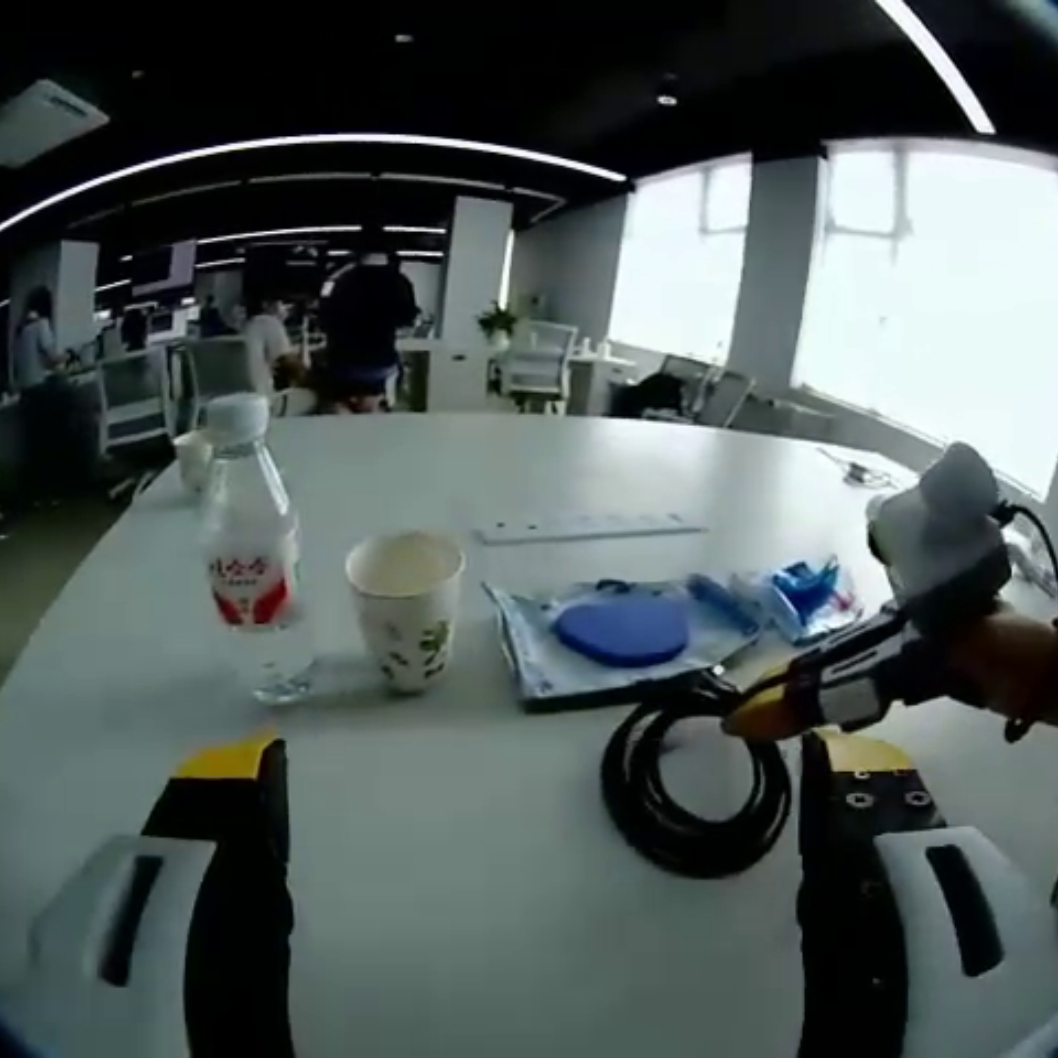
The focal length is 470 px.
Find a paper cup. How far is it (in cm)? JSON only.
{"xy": [404, 574], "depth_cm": 28.5}
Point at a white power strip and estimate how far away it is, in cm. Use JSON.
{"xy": [560, 527], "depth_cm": 51.4}
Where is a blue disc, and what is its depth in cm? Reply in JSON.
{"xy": [624, 633], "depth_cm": 33.2}
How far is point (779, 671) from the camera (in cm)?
24.3
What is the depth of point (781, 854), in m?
0.18
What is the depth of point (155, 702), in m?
0.22
